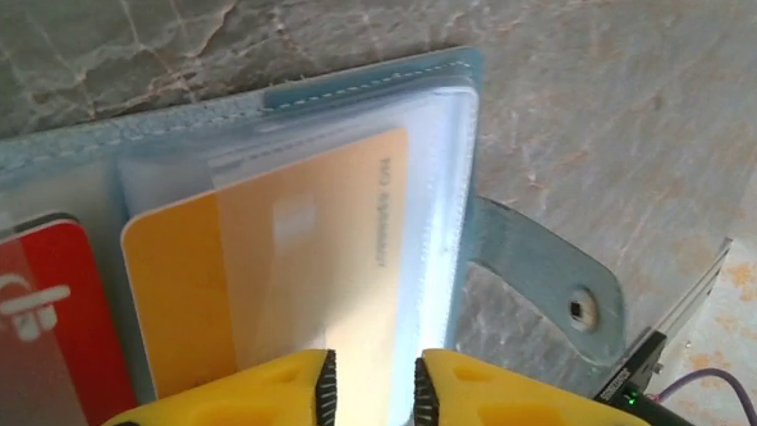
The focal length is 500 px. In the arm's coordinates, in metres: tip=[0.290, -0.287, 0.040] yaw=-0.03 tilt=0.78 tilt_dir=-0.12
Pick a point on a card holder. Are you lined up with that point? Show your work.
Card holder: pixel (316, 184)
Where the gripper would land, going straight down: (332, 336)
Gap right in the image ~ 0.000 m
Gap up in the image ~ 0.035 m
Image right, in the arm's axes = (cos(yaw), sin(yaw)) = (cos(-0.03), sin(-0.03)) = (1.000, -0.030)
Image up, in the arm's axes = (-sin(yaw), cos(yaw)) = (0.030, 1.000)
Move = gap right * image right + gap up * image up = 0.000 * (1.000, -0.030) + 0.035 * (0.030, 1.000) = (0.001, 0.035) m
New position = tip + move = (0.290, -0.287) + (0.001, 0.035) = (0.291, -0.252) m
Distance to move = sqrt(0.001**2 + 0.035**2) = 0.035 m
Lined up (within 0.02 m)? 0.035 >= 0.02, so no
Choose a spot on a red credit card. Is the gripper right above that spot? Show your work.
Red credit card: pixel (32, 283)
Where the gripper would land, going straight down: (332, 336)
Gap right in the image ~ -0.042 m
Gap up in the image ~ 0.036 m
Image right, in the arm's axes = (cos(yaw), sin(yaw)) = (cos(-0.03), sin(-0.03)) = (1.000, -0.030)
Image up, in the arm's axes = (-sin(yaw), cos(yaw)) = (0.030, 1.000)
Move = gap right * image right + gap up * image up = -0.042 * (1.000, -0.030) + 0.036 * (0.030, 1.000) = (-0.041, 0.037) m
New position = tip + move = (0.290, -0.287) + (-0.041, 0.037) = (0.249, -0.250) m
Distance to move = sqrt((-0.041)**2 + 0.037**2) = 0.055 m
Lined up (within 0.02 m)? 0.055 >= 0.02, so no
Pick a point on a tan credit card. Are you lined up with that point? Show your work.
Tan credit card: pixel (256, 270)
Where the gripper would land, going straight down: (332, 336)
Gap right in the image ~ -0.014 m
Gap up in the image ~ 0.025 m
Image right, in the arm's axes = (cos(yaw), sin(yaw)) = (cos(-0.03), sin(-0.03)) = (1.000, -0.030)
Image up, in the arm's axes = (-sin(yaw), cos(yaw)) = (0.030, 1.000)
Move = gap right * image right + gap up * image up = -0.014 * (1.000, -0.030) + 0.025 * (0.030, 1.000) = (-0.013, 0.025) m
New position = tip + move = (0.290, -0.287) + (-0.013, 0.025) = (0.277, -0.262) m
Distance to move = sqrt((-0.013)**2 + 0.025**2) = 0.028 m
Lined up (within 0.02 m)? 0.028 >= 0.02, so no
